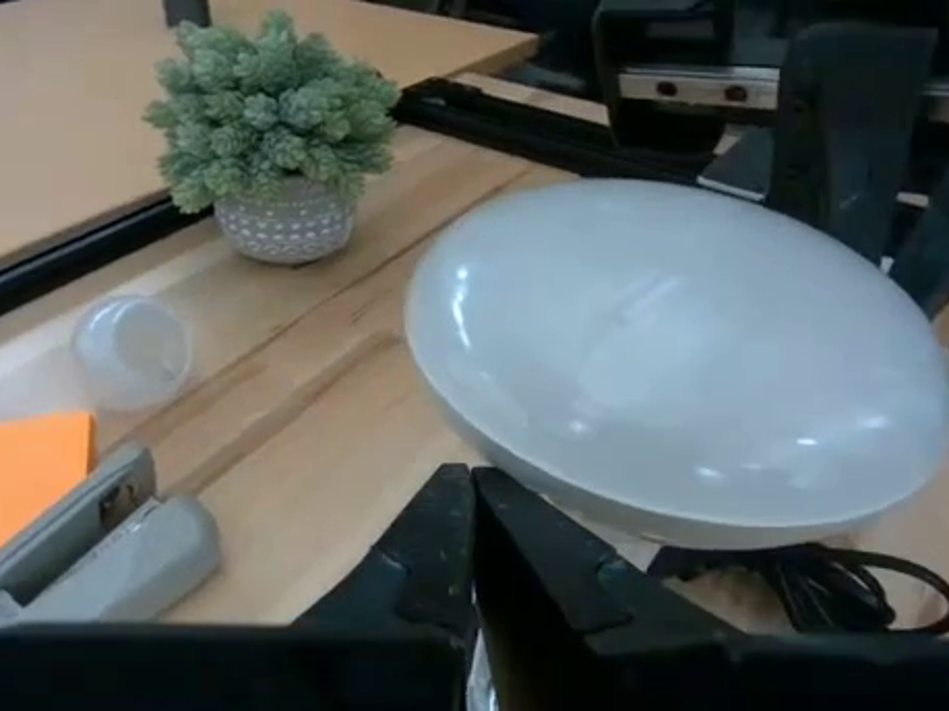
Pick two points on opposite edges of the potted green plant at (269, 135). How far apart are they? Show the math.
Real size ≈ 13.0 cm
Edges: (157, 72), (362, 188)
Size in the image = √((362 - 157)² + (188 - 72)²) = 236 px
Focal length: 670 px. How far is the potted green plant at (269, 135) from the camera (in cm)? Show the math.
Distance from the camera = focal length × real size / size in the image = 670 × 13.0 / 236 = 36.9 cm
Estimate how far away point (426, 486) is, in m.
0.096
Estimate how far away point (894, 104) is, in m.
0.148
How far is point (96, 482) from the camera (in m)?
0.254
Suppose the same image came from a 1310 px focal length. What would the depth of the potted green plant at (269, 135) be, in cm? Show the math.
Distance from the camera = focal length × real size / size in the image = 1310 × 13.0 / 236 = 72.2 cm
